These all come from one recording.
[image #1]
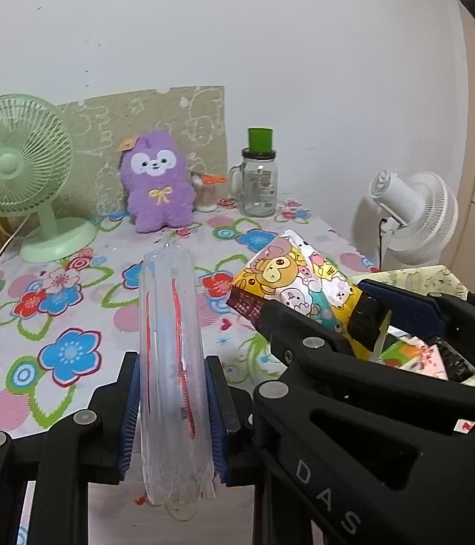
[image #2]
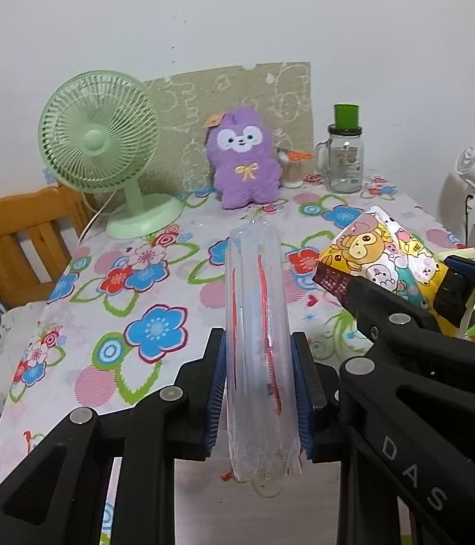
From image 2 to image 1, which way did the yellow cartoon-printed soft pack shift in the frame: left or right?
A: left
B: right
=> A: left
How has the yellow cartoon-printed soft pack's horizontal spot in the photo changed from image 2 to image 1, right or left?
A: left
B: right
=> A: left
